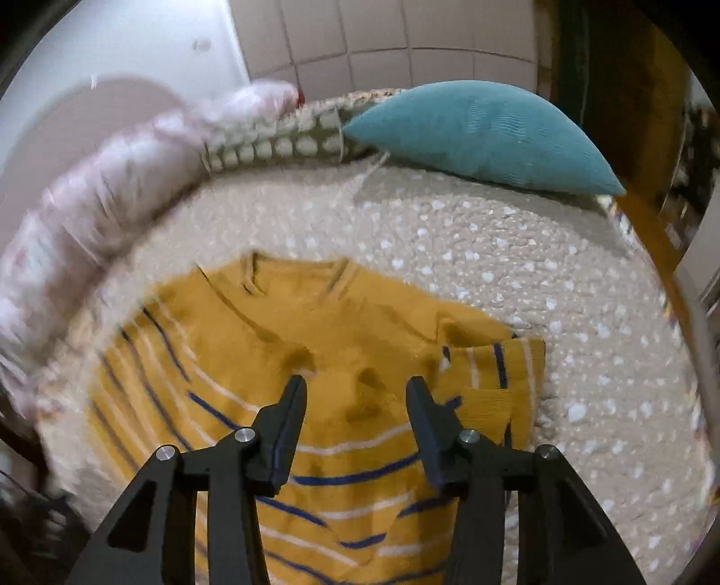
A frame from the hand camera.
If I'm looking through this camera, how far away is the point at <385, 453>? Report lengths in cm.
15.1

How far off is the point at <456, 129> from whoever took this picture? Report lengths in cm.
30.6

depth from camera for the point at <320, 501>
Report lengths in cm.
13.8

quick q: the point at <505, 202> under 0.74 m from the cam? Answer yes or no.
yes

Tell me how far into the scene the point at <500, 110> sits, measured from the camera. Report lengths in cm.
27.4

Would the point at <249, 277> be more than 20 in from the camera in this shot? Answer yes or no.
no

